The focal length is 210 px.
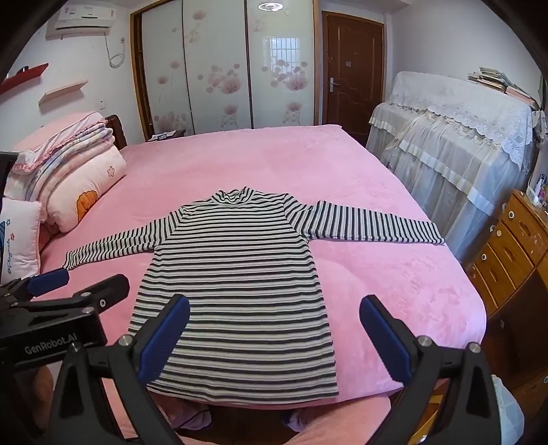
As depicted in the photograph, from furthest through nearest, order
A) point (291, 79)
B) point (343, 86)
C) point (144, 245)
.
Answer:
point (343, 86) → point (291, 79) → point (144, 245)

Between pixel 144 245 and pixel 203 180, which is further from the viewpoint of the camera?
pixel 203 180

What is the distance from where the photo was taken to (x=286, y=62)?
5.281ft

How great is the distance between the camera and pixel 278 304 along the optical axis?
15.70 inches

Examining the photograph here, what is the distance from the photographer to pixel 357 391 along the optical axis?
0.875 feet

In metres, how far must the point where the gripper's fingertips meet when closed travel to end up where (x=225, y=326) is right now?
0.287

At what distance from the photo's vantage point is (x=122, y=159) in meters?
0.942

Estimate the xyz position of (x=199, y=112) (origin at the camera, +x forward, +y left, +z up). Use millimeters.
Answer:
(1957, 848, 1382)

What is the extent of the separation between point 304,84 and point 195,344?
7.725 feet

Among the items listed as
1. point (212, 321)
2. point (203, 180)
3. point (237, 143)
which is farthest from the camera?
point (237, 143)

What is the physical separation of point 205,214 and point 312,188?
37.8cm

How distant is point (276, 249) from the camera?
19.93 inches

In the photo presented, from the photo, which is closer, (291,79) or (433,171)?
(433,171)

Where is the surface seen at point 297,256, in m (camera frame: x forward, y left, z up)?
(0.486, -0.053, -0.049)

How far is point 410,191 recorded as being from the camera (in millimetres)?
1218

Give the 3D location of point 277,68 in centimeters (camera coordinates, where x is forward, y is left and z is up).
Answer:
(165.6, -2.3, 172.7)

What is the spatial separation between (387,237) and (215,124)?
2222 mm

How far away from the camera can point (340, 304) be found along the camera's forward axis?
0.393 meters

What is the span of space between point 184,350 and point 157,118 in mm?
2630

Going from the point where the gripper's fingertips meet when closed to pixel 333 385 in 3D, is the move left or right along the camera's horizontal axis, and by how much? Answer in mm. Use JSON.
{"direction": "right", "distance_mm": 97}

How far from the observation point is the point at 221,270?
0.464 m

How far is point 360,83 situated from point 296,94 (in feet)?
3.837

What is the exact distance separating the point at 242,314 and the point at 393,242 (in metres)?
0.426

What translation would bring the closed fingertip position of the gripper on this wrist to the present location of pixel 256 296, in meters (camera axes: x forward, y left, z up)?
(0.284, 0.038, -0.087)

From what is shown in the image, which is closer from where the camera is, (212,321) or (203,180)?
(212,321)

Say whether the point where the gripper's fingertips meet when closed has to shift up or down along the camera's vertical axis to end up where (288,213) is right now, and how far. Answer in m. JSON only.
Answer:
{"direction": "up", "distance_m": 0.101}

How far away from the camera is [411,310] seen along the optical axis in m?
0.355
